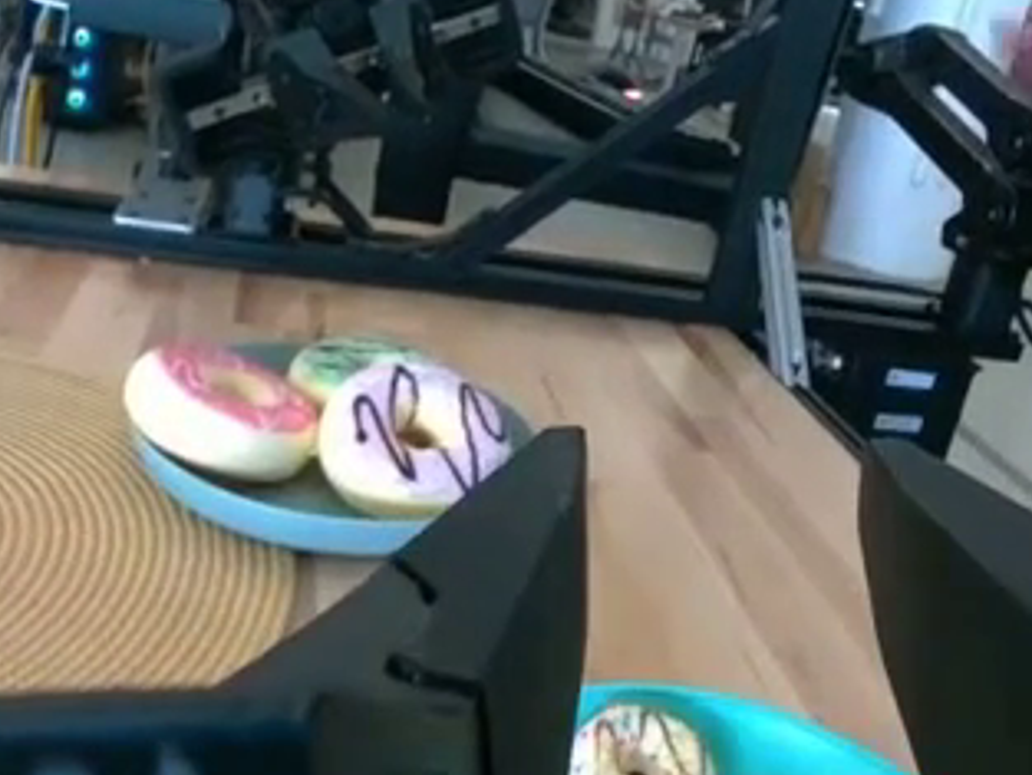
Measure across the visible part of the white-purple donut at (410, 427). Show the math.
True size ≈ 6.4 cm
Edges: (341, 491), (471, 384)
Size in the image = √((471 − 341)² + (491 − 384)²) = 168 px
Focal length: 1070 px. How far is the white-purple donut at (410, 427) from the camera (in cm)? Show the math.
Distance = focal length × true size ÷ size in the image = 1070 × 6.4 ÷ 168 = 40.8 cm
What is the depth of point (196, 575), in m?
0.367
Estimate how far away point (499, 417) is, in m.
0.422
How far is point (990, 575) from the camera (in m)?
0.077
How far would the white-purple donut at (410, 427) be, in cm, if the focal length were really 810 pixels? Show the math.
Distance = focal length × true size ÷ size in the image = 810 × 6.4 ÷ 168 = 30.9 cm
